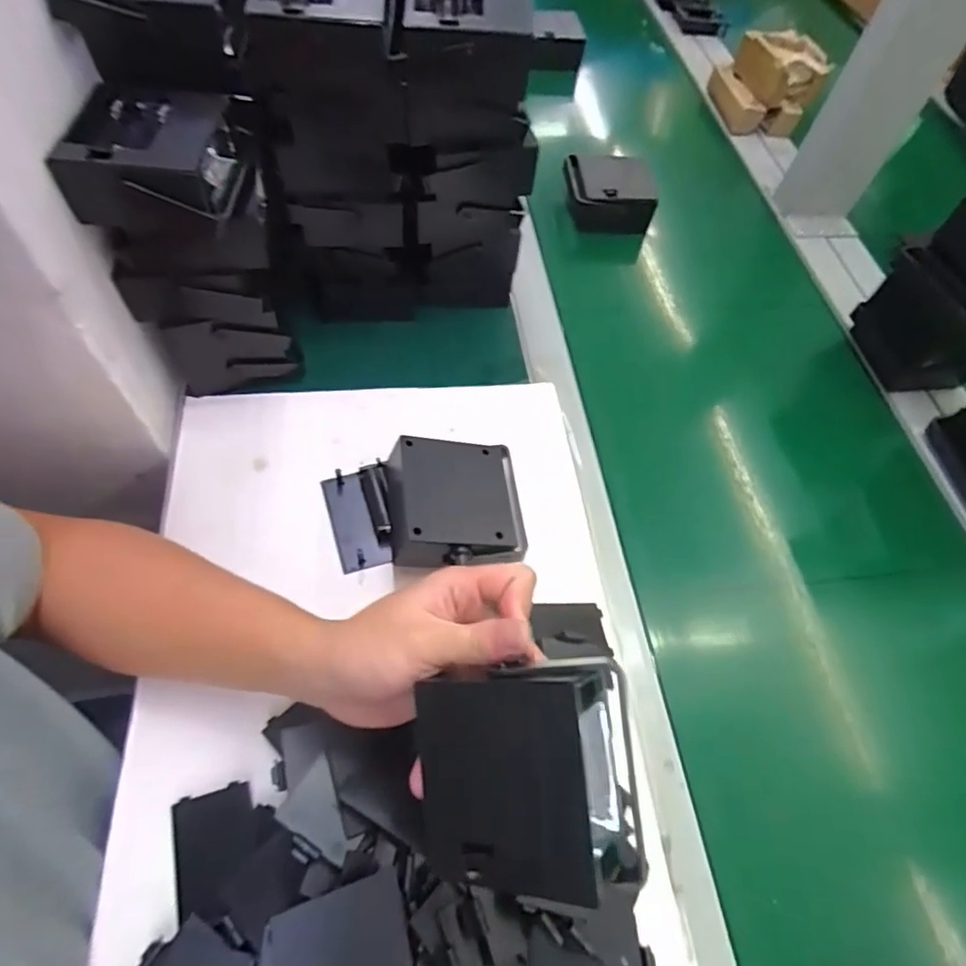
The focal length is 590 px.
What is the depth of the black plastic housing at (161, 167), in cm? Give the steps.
Opposite edges: (46, 159), (251, 159)
Real span: about 12.5 cm
Span in pixels = 251 - 46 = 205 px
Distance from the camera = focal length * real span / span in pixels = 590 * 12.5 / 205 = 36.0 cm
